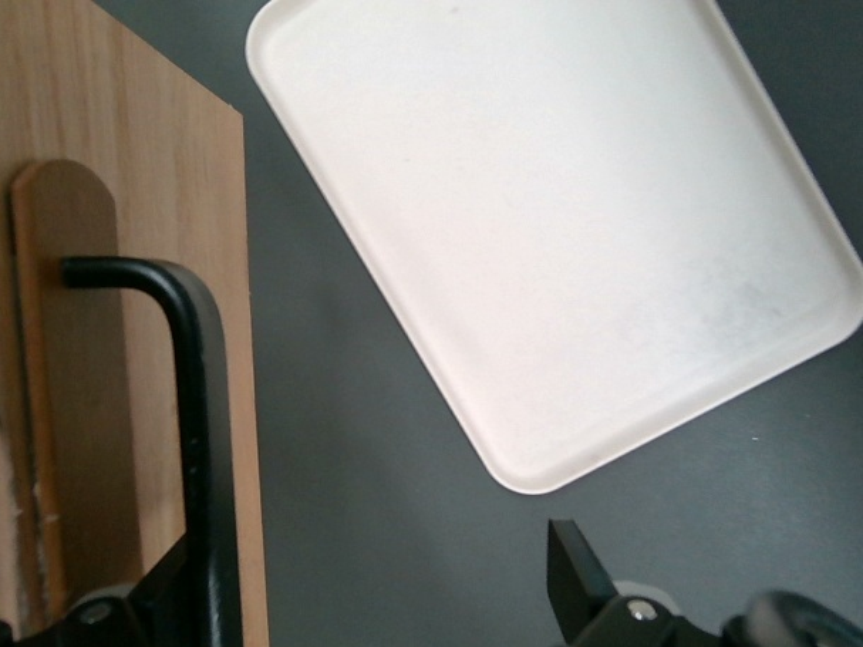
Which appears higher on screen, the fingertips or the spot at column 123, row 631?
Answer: The fingertips.
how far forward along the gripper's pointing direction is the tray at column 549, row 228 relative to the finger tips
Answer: 230 mm.
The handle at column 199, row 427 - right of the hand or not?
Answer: No.
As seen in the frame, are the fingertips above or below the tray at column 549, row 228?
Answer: Below.
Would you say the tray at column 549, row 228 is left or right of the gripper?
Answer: Right.
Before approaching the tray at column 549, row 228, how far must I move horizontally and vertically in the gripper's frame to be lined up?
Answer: Right: 100 mm; up: 102 mm.
